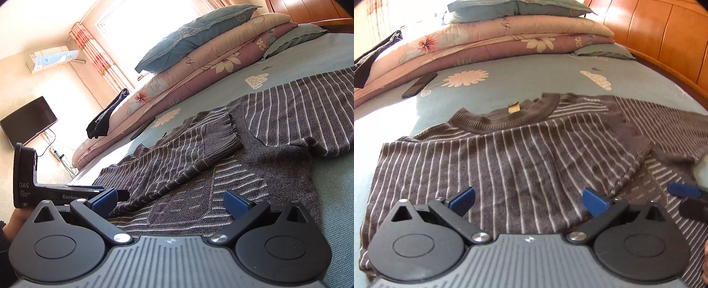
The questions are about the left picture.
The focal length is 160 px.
Looking through the camera, the point at (61, 109) is about 1906 mm away.
The dark garment @ (106, 117) and the point at (283, 69) sit about 976 mm from each other.
The dark garment @ (106, 117) lies at roughly 990 mm from the camera.
